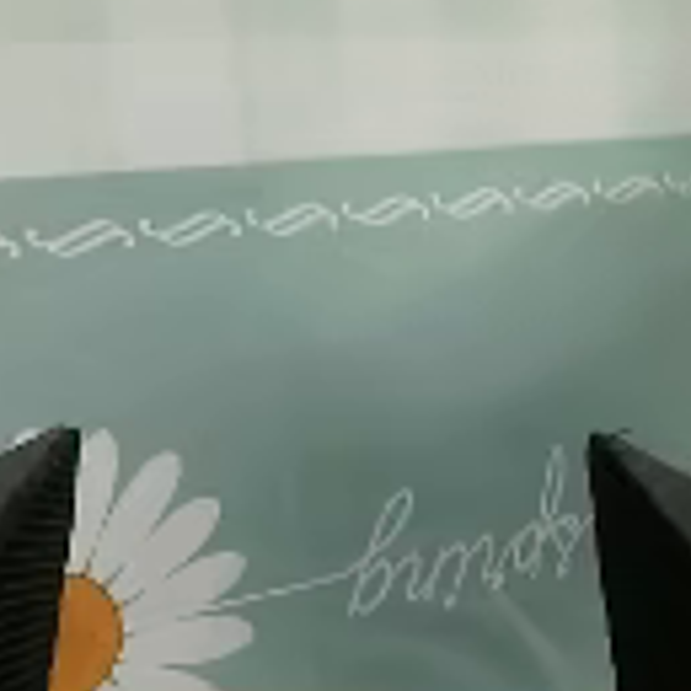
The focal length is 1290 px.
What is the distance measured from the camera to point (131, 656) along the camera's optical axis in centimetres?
38.4

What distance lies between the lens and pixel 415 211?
43.3 centimetres

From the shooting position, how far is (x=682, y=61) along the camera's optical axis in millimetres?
490

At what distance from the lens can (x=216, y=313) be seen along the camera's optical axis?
39.9 centimetres

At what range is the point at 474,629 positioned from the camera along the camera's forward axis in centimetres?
44.1

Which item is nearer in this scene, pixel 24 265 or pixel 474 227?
pixel 24 265

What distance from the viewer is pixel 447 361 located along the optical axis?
0.44 metres

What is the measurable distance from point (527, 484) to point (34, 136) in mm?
205

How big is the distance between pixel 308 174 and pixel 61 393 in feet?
0.35

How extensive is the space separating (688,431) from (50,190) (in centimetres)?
25.6

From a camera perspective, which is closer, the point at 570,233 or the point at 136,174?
the point at 136,174

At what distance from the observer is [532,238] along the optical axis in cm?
45.6

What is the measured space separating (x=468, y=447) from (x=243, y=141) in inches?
5.09

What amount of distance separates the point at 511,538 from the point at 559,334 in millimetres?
74

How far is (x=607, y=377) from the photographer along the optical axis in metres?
0.47

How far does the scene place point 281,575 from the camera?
40.8 cm

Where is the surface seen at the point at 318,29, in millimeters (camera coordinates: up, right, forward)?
(103, -9, 417)

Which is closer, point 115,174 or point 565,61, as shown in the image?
point 115,174

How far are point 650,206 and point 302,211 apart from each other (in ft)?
0.48

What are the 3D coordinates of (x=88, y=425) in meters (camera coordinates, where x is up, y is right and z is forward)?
(-0.024, -0.075, 0.379)

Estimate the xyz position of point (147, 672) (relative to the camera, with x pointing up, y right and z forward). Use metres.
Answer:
(-0.097, -0.059, 0.386)
